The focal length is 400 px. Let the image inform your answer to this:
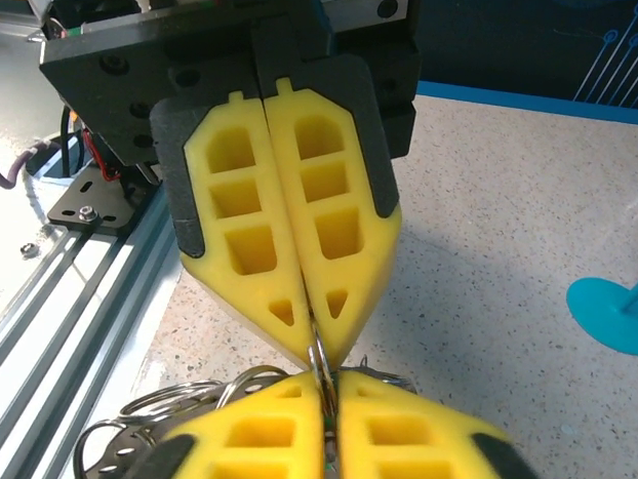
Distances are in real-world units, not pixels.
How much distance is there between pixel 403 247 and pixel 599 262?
18.6 cm

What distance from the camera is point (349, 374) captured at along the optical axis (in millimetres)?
87

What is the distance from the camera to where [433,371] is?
275 mm

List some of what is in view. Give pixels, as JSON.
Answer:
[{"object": "keyring", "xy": [318, 354]}]

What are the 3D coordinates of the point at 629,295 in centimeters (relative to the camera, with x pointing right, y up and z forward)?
(24.5, -4.5, 30.9)

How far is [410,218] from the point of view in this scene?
38.4 centimetres

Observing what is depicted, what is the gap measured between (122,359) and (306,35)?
0.247m

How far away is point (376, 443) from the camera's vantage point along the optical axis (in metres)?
0.071

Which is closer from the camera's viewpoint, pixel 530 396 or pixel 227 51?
pixel 227 51

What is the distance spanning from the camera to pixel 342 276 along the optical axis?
89 millimetres

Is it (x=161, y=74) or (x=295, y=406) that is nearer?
(x=295, y=406)

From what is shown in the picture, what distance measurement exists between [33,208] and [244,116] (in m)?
0.339

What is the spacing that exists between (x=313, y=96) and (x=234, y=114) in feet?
0.062

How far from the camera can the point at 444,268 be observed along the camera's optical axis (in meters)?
0.343

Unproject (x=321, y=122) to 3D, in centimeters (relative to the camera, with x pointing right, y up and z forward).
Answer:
(0.1, 2.8, 9.6)

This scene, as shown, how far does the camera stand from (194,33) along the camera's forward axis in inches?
3.79

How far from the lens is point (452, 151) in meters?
0.476
